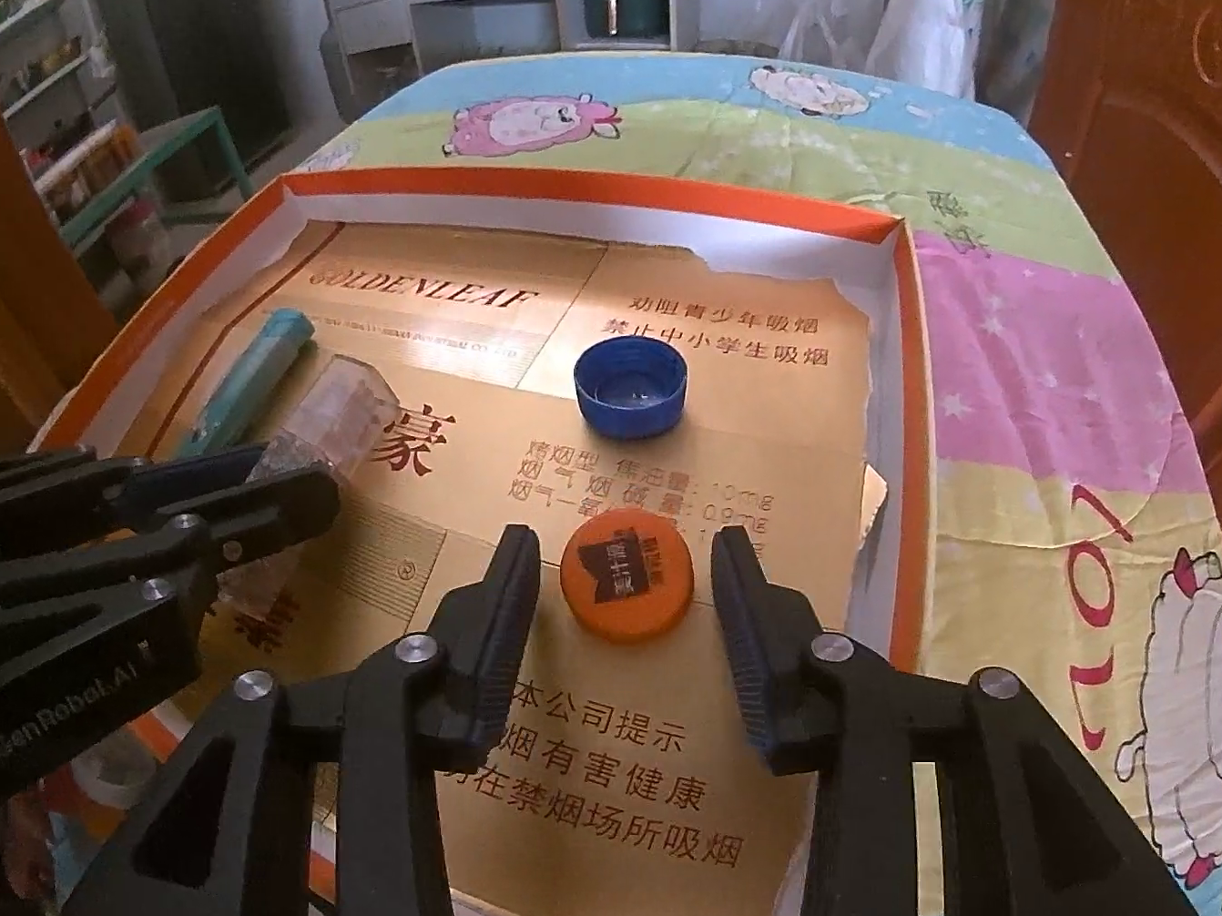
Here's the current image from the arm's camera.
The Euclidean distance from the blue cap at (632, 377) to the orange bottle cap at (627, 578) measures 6.0 centimeters.
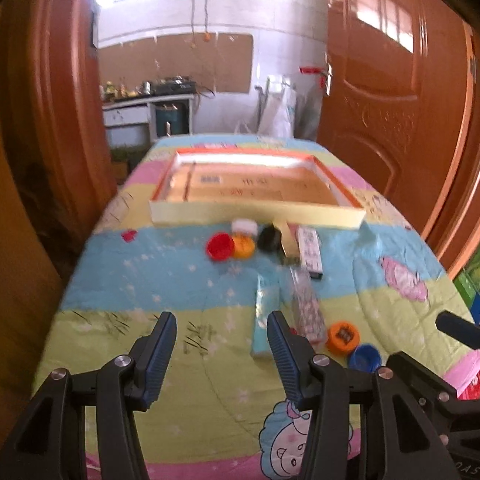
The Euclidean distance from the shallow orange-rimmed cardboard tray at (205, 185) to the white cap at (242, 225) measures 13.7 centimeters.
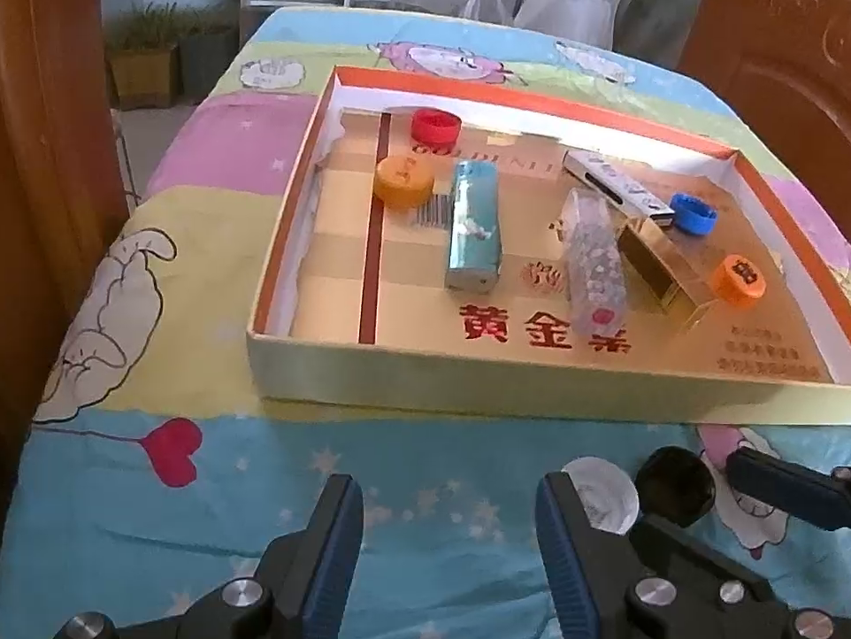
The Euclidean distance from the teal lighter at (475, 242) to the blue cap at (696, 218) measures 14.6 centimeters.
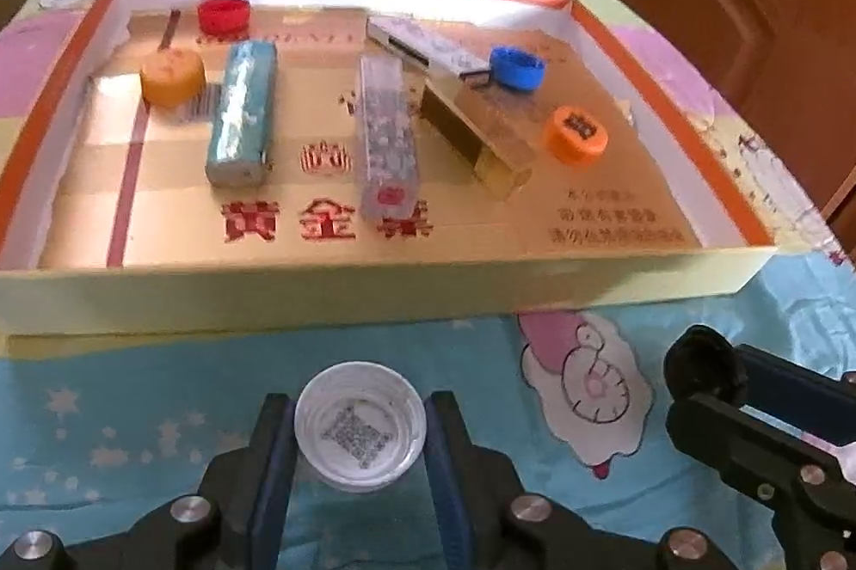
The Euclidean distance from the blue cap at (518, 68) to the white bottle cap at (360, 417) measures 19.9 centimeters.
